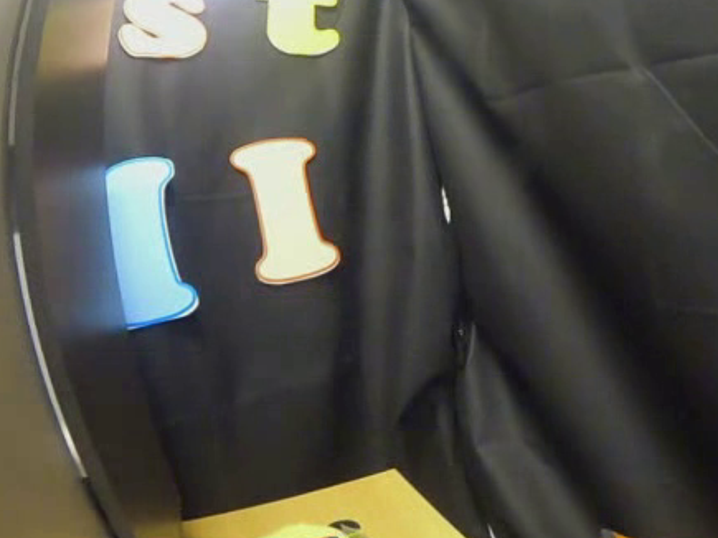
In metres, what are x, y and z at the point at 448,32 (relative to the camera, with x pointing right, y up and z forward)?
(0.164, 0.584, 1.025)

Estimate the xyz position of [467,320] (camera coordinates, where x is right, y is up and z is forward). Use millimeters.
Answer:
(227, -123, 1083)

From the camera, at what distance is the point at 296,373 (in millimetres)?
961

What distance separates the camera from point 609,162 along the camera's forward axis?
677mm

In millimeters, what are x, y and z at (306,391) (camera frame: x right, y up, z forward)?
(-105, -258, 968)

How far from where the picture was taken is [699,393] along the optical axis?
1.896 feet

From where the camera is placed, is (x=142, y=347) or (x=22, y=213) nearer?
(x=22, y=213)

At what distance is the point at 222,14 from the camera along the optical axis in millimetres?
976

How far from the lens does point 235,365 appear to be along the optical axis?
90.0cm

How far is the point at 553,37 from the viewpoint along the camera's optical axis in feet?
2.475

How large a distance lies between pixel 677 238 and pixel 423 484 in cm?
78.2

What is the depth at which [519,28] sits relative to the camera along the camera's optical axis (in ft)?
2.723

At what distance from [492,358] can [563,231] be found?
1.185 ft

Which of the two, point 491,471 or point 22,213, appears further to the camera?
point 491,471

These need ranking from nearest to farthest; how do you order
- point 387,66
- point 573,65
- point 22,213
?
point 22,213 < point 573,65 < point 387,66

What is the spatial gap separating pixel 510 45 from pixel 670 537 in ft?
3.257

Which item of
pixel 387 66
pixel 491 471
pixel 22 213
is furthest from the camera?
pixel 387 66

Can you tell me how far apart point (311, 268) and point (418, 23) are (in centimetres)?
71.2

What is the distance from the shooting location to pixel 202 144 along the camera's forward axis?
91.8 centimetres

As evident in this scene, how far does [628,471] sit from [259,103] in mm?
1014

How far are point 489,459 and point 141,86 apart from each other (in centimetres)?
103.5

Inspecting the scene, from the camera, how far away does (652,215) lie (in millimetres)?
620

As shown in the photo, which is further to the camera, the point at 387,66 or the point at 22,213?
the point at 387,66
